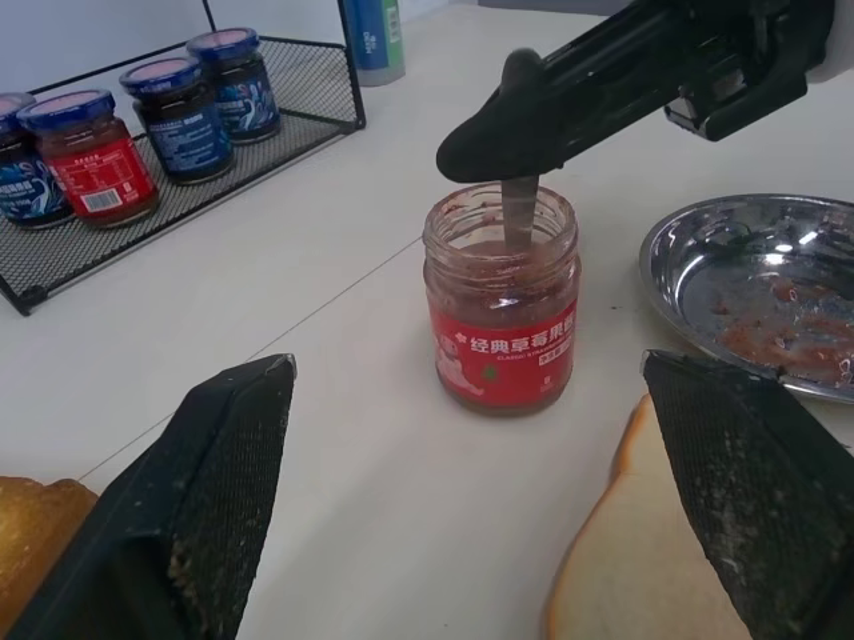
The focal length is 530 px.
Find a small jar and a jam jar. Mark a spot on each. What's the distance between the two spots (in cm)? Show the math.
Small jar: pixel (502, 306), depth: about 17.3 cm
Jam jar: pixel (174, 106), depth: about 37.9 cm
Offset across the image: about 25.9 cm
Depth offset = 37.9 - 17.3 = 20.6 cm
Total distance = sqrt(offset across the image^2 + depth offset^2) = sqrt(25.9^2 + 20.6^2) = 33.1 cm
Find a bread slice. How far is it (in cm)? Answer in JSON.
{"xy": [635, 580], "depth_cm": 15.2}
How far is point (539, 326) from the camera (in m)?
0.179
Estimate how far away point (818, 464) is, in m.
0.061
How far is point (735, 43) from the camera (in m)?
0.138
